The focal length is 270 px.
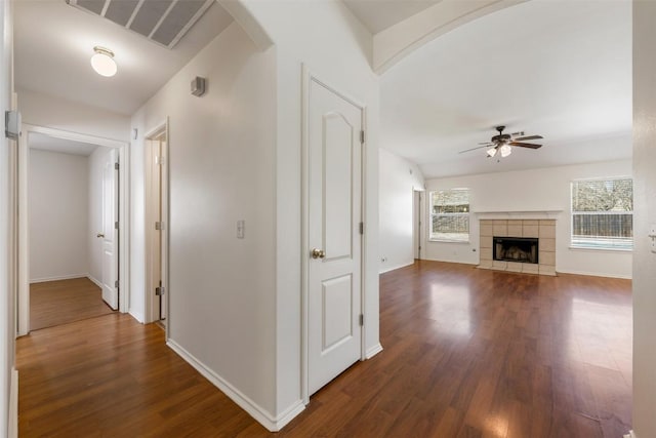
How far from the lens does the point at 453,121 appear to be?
4.55 meters

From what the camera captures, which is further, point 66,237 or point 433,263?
point 433,263

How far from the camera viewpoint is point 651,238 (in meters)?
1.23

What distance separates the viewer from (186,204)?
2.38 metres

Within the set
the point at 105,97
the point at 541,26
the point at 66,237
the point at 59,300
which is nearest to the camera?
the point at 541,26

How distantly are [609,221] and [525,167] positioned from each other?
1.95 metres

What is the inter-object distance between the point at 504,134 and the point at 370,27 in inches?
147

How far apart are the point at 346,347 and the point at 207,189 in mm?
1632

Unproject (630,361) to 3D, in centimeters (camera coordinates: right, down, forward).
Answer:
(254, 119, 230)

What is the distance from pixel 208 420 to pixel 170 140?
91.8 inches

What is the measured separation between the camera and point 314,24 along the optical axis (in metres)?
1.83

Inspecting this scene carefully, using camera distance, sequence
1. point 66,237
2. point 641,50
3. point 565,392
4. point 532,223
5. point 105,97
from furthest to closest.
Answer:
point 532,223
point 66,237
point 105,97
point 565,392
point 641,50

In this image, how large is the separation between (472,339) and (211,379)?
2.41 m

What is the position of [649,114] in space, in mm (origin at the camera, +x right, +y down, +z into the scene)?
(1445, -470, 1231)

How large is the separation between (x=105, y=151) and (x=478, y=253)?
8.47 m

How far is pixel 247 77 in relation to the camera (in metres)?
1.78

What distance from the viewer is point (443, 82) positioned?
10.7 feet

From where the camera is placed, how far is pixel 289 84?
1.65 m

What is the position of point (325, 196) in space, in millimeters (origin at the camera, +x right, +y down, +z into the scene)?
(-18, -158, 1923)

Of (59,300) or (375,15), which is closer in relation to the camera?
(375,15)

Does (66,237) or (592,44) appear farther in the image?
(66,237)

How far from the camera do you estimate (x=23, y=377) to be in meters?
2.07

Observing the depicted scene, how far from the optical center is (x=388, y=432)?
5.07 feet
